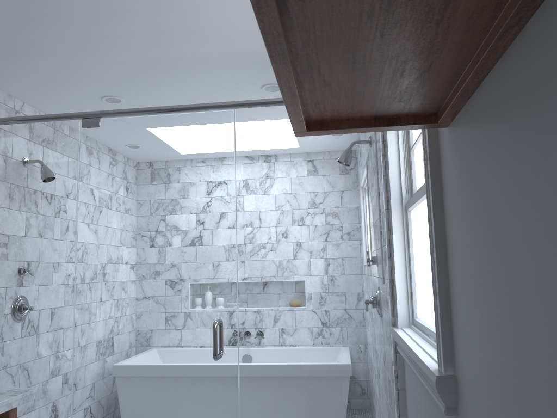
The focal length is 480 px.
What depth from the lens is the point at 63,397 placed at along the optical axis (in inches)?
194

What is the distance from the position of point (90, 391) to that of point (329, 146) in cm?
472

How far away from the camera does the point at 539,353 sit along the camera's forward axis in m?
0.66

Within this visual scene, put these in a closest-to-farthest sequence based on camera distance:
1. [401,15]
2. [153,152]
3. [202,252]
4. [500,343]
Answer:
1. [401,15]
2. [500,343]
3. [202,252]
4. [153,152]

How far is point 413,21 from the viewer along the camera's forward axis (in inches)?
26.5

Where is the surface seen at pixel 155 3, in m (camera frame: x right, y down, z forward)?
(-0.53, -0.89, 2.08)

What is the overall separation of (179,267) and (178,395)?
75.7 inches

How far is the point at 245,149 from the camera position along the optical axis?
292 inches

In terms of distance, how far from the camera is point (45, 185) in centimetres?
609

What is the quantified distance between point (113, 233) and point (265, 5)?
6.33 metres

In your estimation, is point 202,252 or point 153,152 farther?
point 153,152

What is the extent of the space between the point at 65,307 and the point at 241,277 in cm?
217

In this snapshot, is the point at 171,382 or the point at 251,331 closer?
the point at 171,382

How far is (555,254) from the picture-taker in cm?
60

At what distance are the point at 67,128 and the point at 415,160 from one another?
198 inches

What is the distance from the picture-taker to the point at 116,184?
22.8 ft

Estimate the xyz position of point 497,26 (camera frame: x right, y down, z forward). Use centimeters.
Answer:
(31, -25, 67)

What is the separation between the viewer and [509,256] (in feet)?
2.47

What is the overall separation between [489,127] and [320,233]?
20.1ft

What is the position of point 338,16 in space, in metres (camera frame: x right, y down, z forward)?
(0.08, -0.26, 0.65)

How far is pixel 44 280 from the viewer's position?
213 inches

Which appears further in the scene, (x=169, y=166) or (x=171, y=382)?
(x=169, y=166)

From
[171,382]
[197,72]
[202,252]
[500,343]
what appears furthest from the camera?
[202,252]
